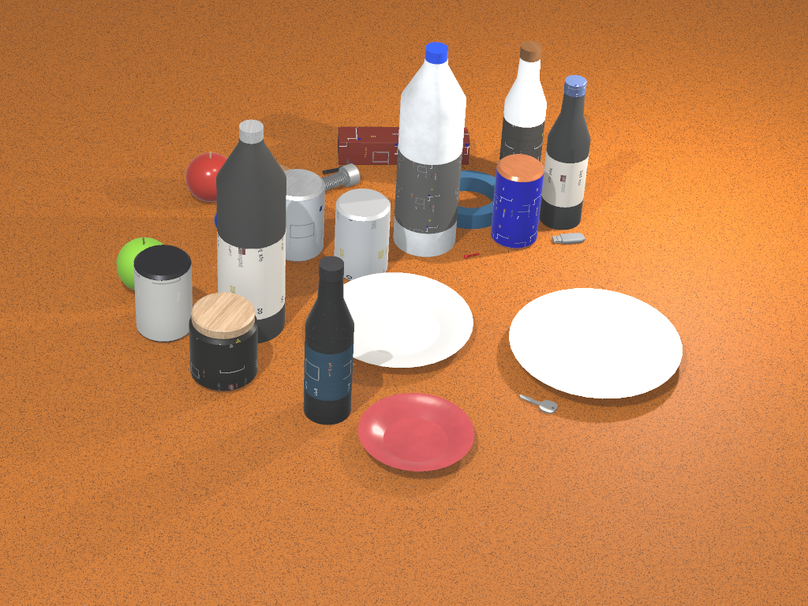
<question>How far is the can at (162, 293) from where the picture was taken? A rough figure will do. Tell me briefly.</question>
<answer>The depth is 2.5 meters.</answer>
<question>Which is closer to where the photo was taken from, the plate at (416, 432) or the point at (296, 74)? Tell me briefly.</question>
<answer>Looks like the plate at (416, 432).</answer>
<question>What's the depth of the bottle at (253, 229) in this frame? A rough figure will do. Tell me briefly.</question>
<answer>It's about 2.5 meters away.</answer>
<question>From the point at (391, 397), how far is the point at (669, 359)? A rough figure will do. Tell me briefly.</question>
<answer>Straight line: 0.4 meters.</answer>
<question>Give the depth of the point at (316, 182) relative to the camera. A rough figure will do. Tell me briefly.</question>
<answer>I'd estimate 2.7 meters.</answer>
<question>Estimate the distance that separates the plate at (416, 432) and the can at (162, 293). A rough figure will do. Tell me briefly.</question>
<answer>Looks like 0.4 meters.</answer>
<question>So how far is the point at (296, 74) from the bottle at (253, 229)? A rough figure will do. Tell me briefly.</question>
<answer>roughly 0.7 meters</answer>
